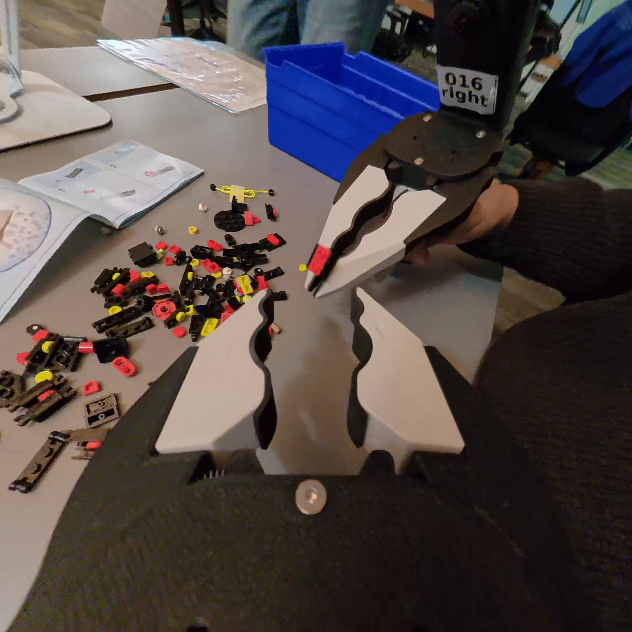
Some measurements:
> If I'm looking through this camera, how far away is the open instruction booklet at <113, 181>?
Approximately 10.8 inches.
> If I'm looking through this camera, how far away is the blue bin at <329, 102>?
Approximately 12.3 inches.
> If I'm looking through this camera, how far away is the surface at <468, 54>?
Approximately 5.7 inches.
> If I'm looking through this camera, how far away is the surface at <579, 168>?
Approximately 71.4 inches.
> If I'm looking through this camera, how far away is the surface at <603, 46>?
Approximately 58.4 inches.
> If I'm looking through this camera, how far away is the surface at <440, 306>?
Approximately 11.2 inches.
